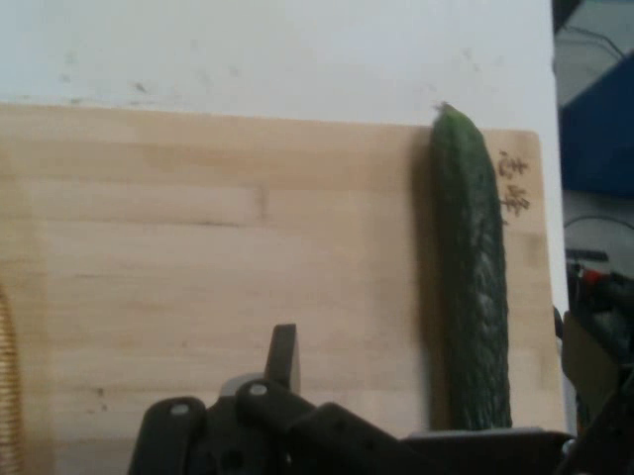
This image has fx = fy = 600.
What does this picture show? A cucumber lies on a light wooden board with handwritten characters in its corner, on a table, with black gripper parts in the foreground.
Distance from camera to the cucumber at pixel (475, 278): does it exceed 20 centimeters? Yes.
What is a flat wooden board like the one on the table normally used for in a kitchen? Cutting and preparing food
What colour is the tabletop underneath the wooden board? White
